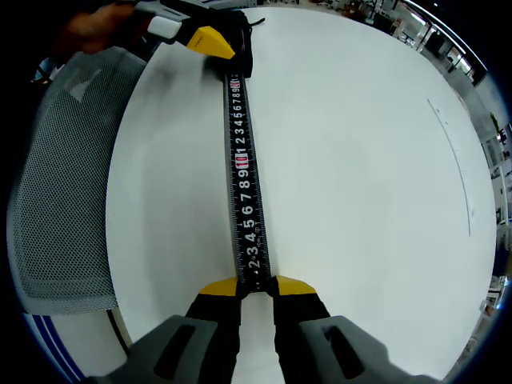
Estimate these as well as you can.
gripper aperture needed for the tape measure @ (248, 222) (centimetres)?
Close to 2.3 cm.

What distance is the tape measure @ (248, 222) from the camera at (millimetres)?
Estimated at 119 mm.

